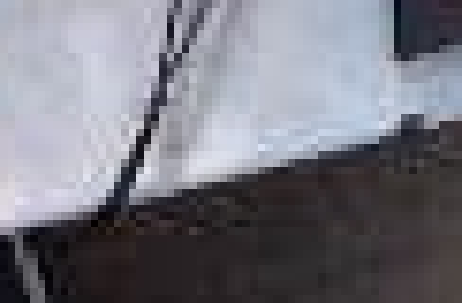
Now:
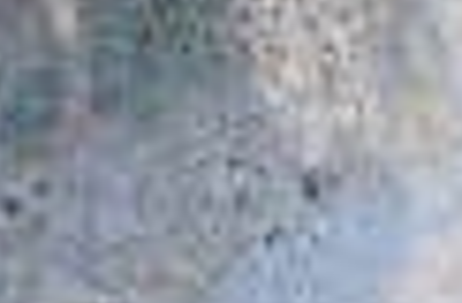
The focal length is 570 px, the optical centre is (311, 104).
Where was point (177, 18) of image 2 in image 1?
out of view
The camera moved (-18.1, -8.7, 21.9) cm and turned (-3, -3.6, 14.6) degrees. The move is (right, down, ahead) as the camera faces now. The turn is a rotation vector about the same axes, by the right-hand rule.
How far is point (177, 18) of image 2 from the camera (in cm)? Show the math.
In image 1: out of view, so can't triangulate
Estimated depth ≈ 7.4 cm
